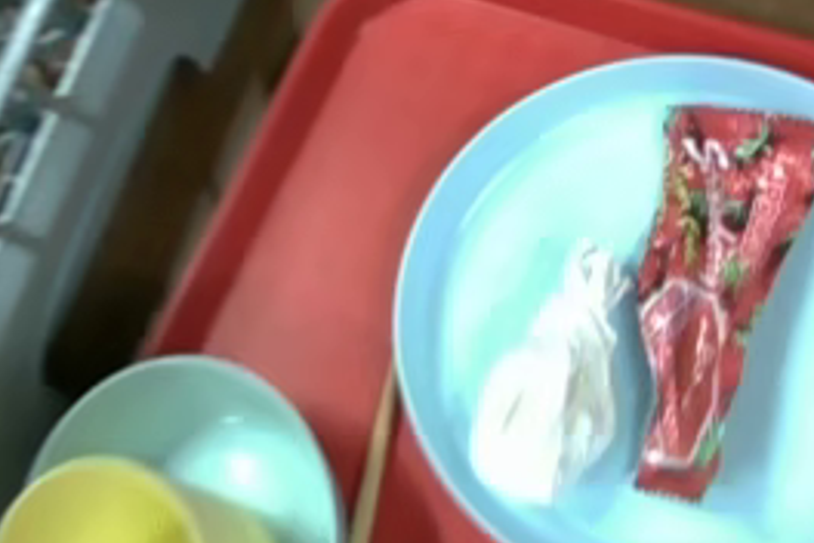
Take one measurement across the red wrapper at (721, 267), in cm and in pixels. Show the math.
Actual span ~ 13.2 cm
Endpoints: (674, 496), (753, 112)
Span in pixels = sqrt((753 - 674)**2 + (496 - 112)**2) = 392 px
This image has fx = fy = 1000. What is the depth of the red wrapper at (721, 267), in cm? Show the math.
Depth = focal length * actual span / span in pixels = 1000 * 13.2 / 392 = 33.7 cm
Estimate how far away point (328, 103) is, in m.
0.42
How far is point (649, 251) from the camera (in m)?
0.35
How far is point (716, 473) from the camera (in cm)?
31.7
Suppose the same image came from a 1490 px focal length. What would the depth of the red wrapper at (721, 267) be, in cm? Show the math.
Depth = focal length * actual span / span in pixels = 1490 * 13.2 / 392 = 50.2 cm
